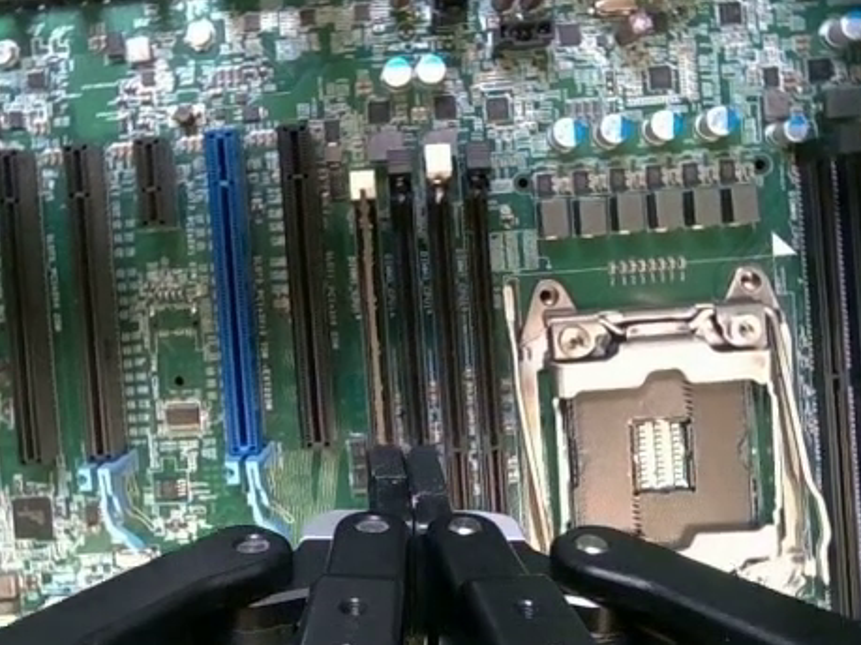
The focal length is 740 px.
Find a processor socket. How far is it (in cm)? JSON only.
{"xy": [664, 447], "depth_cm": 20.5}
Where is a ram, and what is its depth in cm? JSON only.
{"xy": [368, 306], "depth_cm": 20.8}
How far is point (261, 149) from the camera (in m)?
0.21
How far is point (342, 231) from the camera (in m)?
0.21
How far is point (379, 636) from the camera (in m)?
0.08
